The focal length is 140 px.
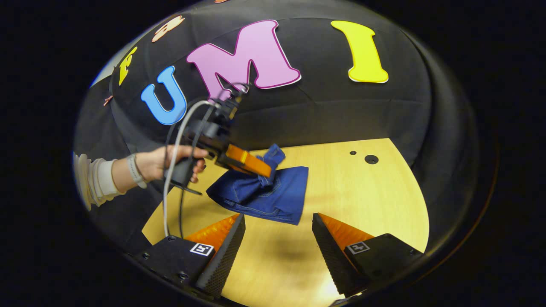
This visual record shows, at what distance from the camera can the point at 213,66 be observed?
35.6 centimetres

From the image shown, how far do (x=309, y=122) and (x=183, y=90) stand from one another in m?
0.57

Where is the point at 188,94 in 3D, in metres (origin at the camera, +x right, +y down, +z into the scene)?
(-0.372, -0.311, 0.451)

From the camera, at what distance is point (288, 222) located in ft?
1.07

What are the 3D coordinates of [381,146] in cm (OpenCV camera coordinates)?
(44.5, -4.7, 43.5)

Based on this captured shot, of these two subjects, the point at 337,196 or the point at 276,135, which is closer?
the point at 337,196

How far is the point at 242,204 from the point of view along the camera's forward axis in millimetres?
415

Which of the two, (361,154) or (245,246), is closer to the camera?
(245,246)

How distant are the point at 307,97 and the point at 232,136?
0.39m

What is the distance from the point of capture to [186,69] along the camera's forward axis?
1.185 feet

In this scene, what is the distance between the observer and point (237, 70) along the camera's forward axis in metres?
0.37

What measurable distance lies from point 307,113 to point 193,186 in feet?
2.13

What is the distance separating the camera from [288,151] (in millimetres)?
596

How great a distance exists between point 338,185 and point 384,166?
0.645ft

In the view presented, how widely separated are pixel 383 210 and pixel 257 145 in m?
0.57

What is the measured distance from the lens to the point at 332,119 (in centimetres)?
45.6

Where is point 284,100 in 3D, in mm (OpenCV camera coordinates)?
(37, -221, 433)

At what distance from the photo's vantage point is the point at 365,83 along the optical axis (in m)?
0.32

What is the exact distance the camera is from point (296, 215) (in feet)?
1.09

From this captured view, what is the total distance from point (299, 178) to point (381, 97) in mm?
457
